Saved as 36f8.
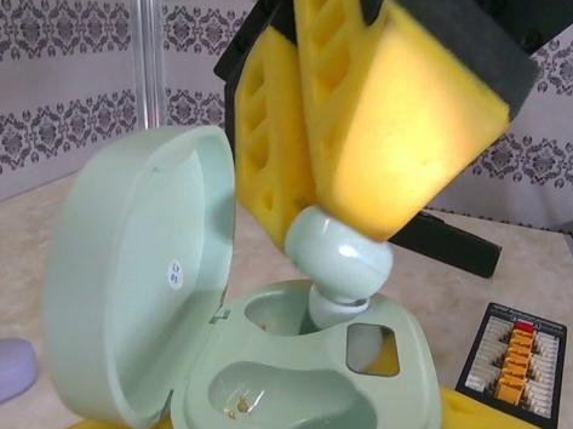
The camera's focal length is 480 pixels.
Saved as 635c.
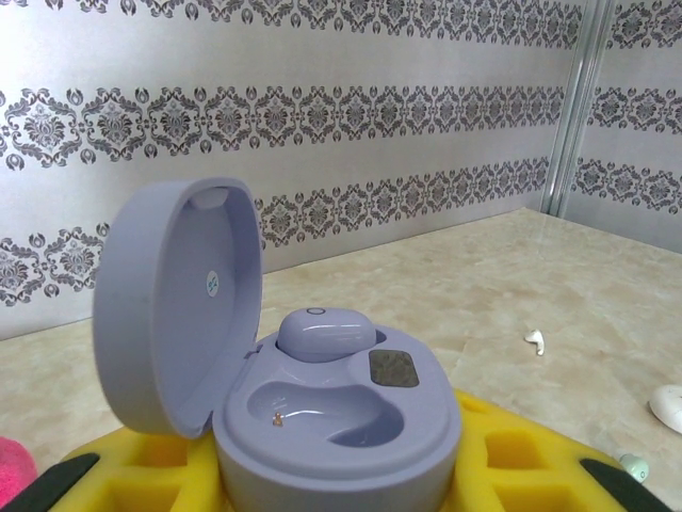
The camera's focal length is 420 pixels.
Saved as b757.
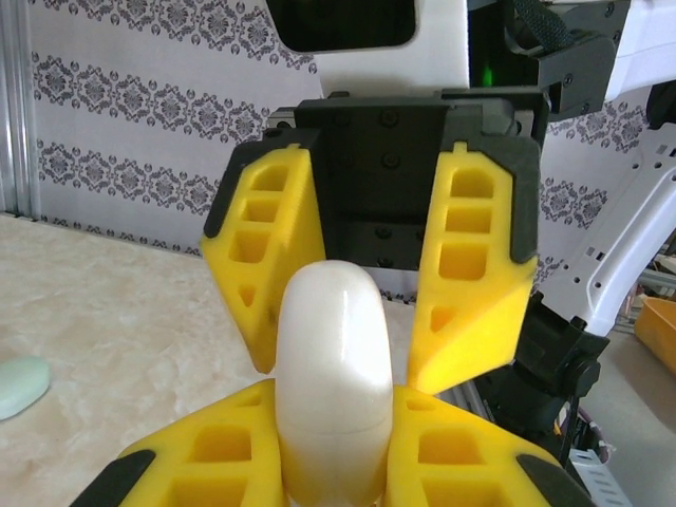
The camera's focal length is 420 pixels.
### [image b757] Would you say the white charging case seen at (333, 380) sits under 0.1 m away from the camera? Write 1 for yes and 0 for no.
1

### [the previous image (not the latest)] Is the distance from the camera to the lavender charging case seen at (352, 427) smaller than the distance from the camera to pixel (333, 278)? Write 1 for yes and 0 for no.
1

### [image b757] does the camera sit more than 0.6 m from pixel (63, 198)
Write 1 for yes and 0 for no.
1

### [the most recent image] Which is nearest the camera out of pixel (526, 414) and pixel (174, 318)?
pixel (526, 414)

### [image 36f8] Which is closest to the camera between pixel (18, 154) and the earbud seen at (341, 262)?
earbud seen at (341, 262)

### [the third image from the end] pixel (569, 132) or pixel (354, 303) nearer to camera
pixel (354, 303)

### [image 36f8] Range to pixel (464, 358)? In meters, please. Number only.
0.387

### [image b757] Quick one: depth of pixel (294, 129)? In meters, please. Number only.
0.146

